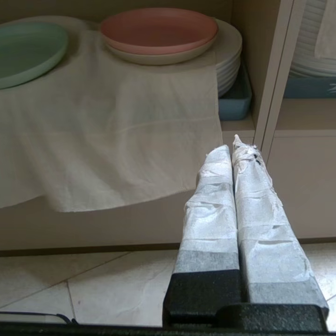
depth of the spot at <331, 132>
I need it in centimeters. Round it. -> 45
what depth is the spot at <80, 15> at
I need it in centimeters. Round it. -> 69
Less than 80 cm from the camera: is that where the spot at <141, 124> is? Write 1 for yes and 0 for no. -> 1
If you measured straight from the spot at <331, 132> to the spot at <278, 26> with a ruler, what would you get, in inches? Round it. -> 8
